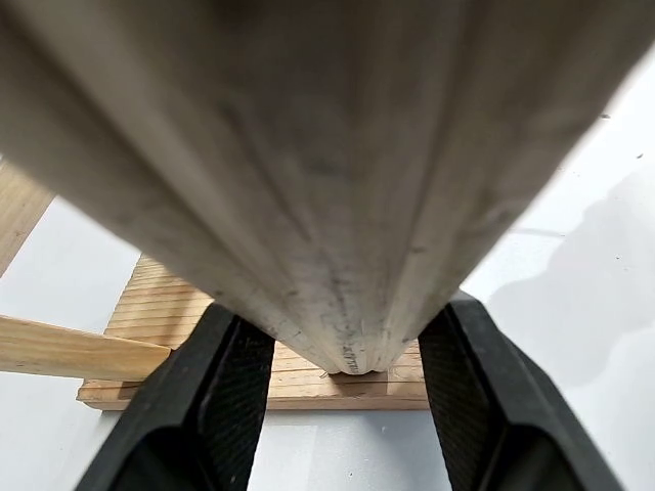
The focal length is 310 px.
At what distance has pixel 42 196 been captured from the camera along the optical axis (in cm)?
36.5

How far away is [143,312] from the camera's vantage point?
0.200 m

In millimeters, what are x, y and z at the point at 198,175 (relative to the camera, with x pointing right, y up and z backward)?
(-17, 11, -38)

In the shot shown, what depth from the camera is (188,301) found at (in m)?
0.198

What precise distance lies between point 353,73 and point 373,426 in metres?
0.176

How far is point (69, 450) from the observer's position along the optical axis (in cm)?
19.2

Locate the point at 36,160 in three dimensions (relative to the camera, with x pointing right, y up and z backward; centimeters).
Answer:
(-3.3, 1.2, -3.4)

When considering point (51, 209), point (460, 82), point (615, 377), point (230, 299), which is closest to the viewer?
point (460, 82)

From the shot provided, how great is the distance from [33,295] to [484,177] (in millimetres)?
381

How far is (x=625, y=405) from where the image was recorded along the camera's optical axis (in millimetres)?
157

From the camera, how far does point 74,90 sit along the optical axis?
30mm

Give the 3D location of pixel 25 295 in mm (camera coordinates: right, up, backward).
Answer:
(-285, -27, -281)

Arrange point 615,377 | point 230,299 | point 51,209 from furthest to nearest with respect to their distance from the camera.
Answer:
point 51,209 → point 615,377 → point 230,299

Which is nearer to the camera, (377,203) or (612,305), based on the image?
(377,203)

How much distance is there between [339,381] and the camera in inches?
6.40

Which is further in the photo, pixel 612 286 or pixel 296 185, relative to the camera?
pixel 612 286

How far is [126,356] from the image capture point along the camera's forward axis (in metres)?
0.158

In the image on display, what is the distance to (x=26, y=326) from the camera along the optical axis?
122 mm

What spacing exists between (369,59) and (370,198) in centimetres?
1.6

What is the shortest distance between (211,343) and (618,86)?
72 millimetres

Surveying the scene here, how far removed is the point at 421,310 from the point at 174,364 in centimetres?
5.1

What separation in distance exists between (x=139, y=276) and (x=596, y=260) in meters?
0.309

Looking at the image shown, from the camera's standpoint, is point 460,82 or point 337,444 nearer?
point 460,82
